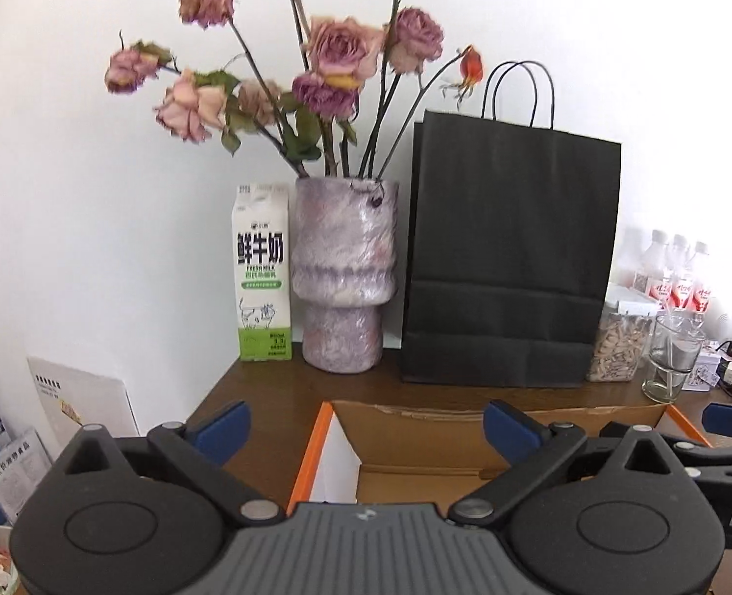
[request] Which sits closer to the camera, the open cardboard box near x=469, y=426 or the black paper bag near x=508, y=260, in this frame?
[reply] open cardboard box
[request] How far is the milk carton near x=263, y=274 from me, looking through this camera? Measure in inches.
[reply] 17.7
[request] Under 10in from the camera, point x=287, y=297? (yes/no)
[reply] no
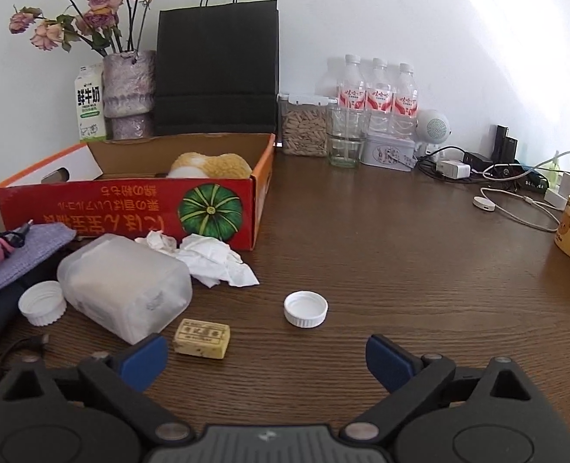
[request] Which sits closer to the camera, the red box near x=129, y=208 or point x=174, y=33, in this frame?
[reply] red box near x=129, y=208
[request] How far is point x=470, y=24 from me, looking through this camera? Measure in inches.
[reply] 22.5
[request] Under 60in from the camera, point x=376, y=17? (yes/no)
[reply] yes
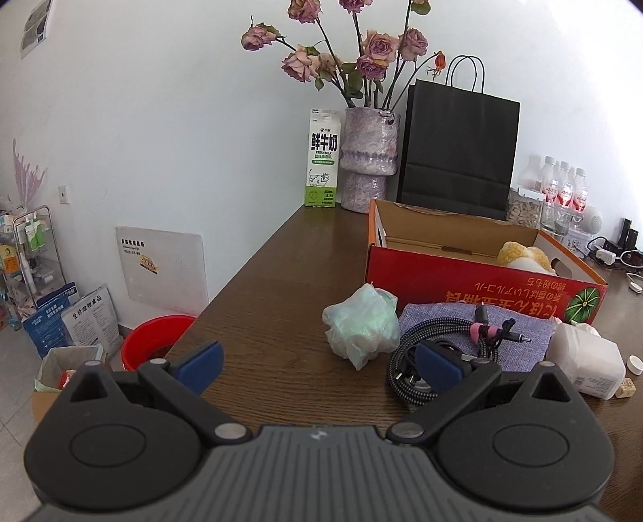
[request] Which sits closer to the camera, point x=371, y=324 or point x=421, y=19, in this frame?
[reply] point x=371, y=324
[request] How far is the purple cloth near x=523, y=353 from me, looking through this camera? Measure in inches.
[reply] 7.7
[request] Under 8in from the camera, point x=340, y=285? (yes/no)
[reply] no
